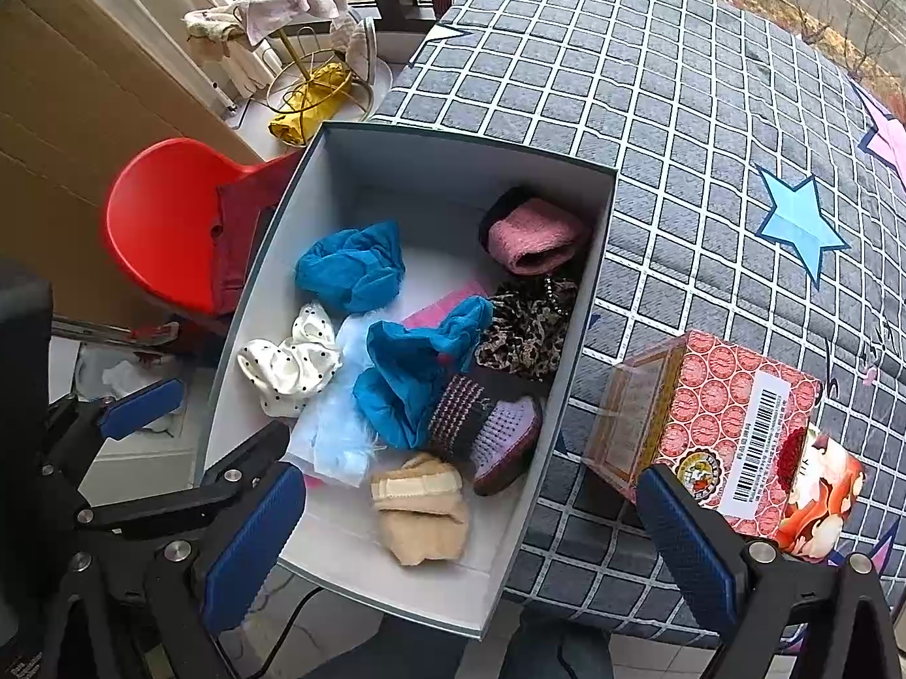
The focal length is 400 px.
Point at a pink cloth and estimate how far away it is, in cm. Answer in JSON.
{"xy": [539, 234], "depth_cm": 24.6}
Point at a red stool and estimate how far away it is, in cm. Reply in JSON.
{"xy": [162, 205], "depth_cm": 49.5}
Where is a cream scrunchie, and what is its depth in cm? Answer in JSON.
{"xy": [289, 373], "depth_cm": 22.9}
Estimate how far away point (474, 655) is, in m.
0.757
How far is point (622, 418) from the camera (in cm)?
21.1
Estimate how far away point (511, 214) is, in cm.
25.6
